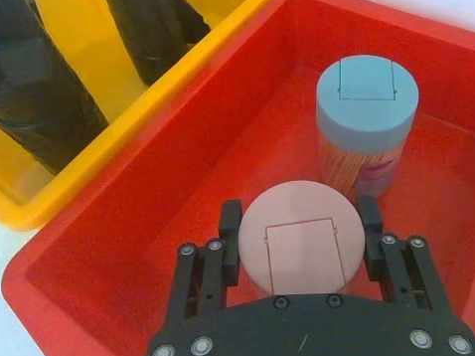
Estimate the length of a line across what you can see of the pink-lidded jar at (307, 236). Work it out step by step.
Real size ≈ 4.8 cm
Edges: (237, 239), (363, 235)
Size in the image = sqrt((363 - 237)^2 + (239 - 235)^2) = 126 px
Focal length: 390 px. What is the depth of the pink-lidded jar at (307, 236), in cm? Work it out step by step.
Depth = focal length * real size / size in the image = 390 * 4.8 / 126 = 14.9 cm
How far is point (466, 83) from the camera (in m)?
0.238
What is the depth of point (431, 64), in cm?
24.3
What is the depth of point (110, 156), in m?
0.198
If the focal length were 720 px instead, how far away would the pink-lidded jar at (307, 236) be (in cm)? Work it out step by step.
Depth = focal length * real size / size in the image = 720 * 4.8 / 126 = 27.4 cm
